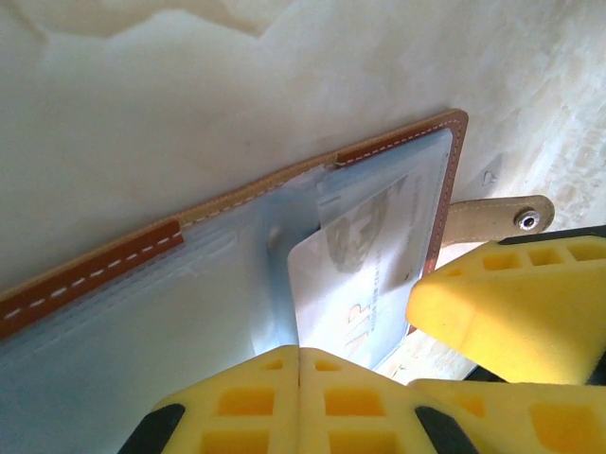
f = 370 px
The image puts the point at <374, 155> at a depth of 3.9 inches.
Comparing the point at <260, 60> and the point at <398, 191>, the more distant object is the point at <398, 191>.
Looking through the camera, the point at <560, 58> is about 6.2 inches away.
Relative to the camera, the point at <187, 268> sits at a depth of 3.1 inches.
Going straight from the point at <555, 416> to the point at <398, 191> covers 2.5 inches.
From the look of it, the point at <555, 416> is 2.6 inches from the camera.
